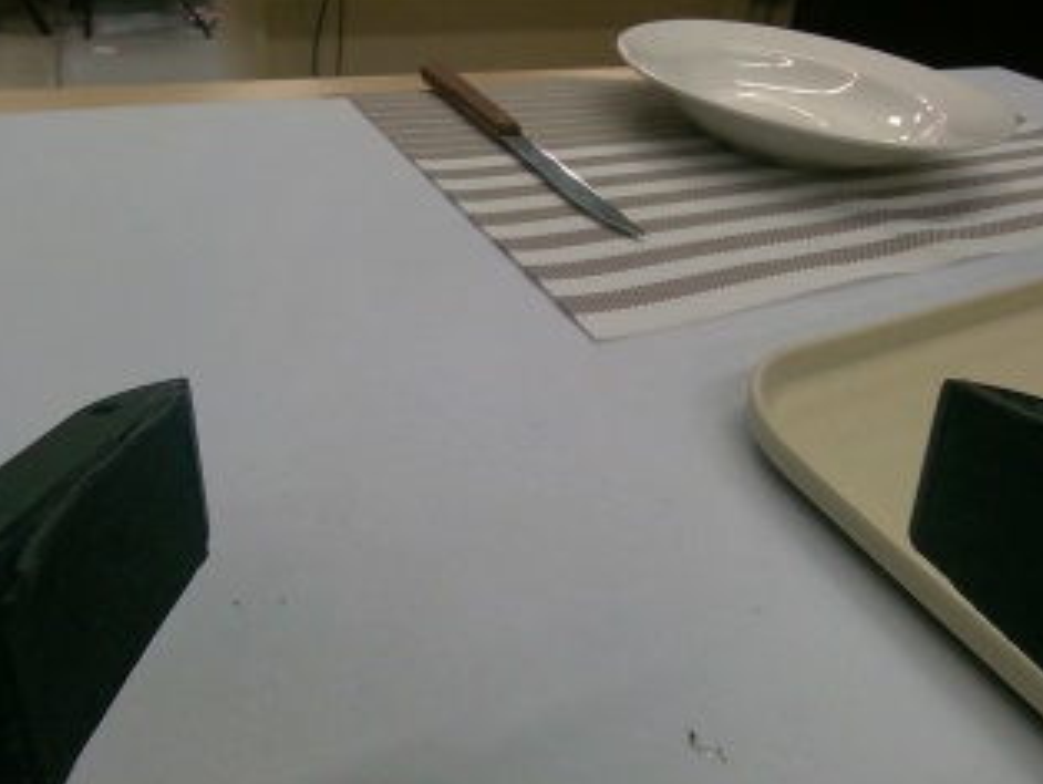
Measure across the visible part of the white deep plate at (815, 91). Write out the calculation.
True span ~ 19.0 cm
Edges: (621, 58), (1001, 142)
Span in pixels = sqrt((1001 - 621)**2 + (142 - 58)**2) = 389 px
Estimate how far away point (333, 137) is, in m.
0.350
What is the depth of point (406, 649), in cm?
14.9
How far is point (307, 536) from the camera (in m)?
0.168
